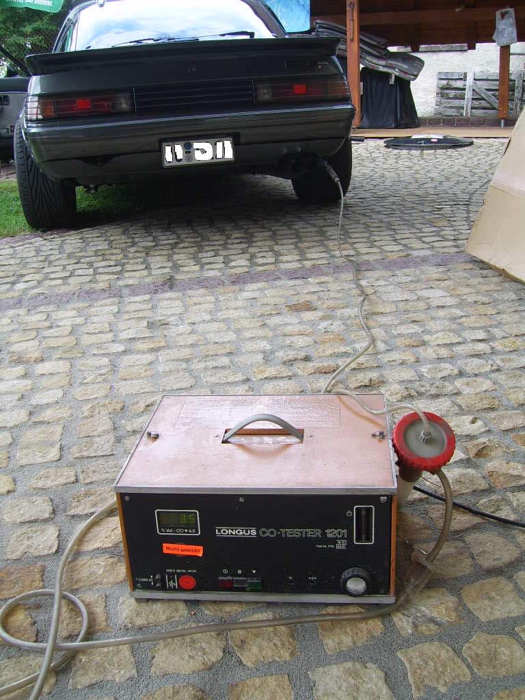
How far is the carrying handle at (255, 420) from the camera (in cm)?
118.6
